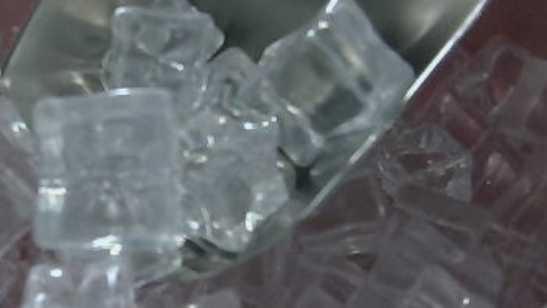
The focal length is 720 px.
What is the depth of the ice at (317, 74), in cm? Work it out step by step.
True span ≈ 3.0 cm
Edge pixels: (286, 36), (369, 136)
Span in the image = √((369 − 286)² + (136 − 36)²) = 130 px
Depth = focal length × true span ÷ span in the image = 720 × 3.0 ÷ 130 = 16.6 cm
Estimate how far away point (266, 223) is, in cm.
15.2
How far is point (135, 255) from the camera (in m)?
0.132
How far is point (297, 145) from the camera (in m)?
0.157
